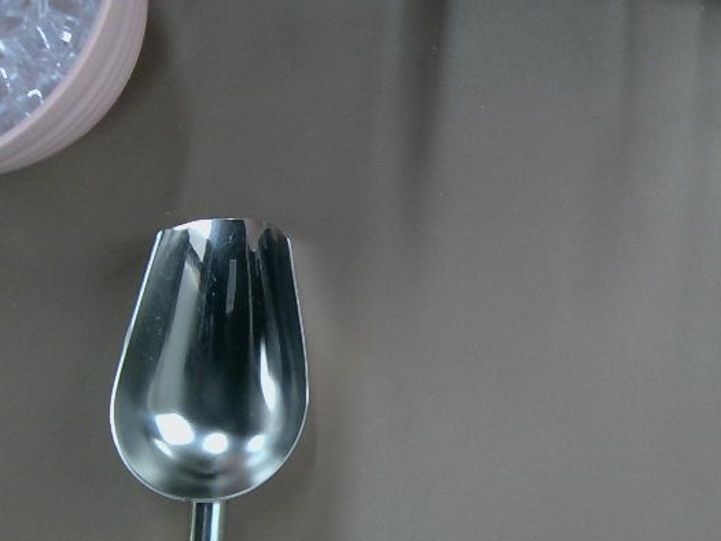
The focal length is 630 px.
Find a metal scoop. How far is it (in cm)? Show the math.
Position in the image: (209, 401)
Edge pixels: (111, 413), (287, 456)
Size in the image = √((287 − 111)² + (456 − 413)²) = 181 px
Physical size ≈ 9.0 cm
Distance = focal length × physical size / size in the image = 630 × 9.0 / 181 = 31.3 cm
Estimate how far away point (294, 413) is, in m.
0.331
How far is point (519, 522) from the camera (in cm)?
36.2
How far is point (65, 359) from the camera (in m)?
0.353
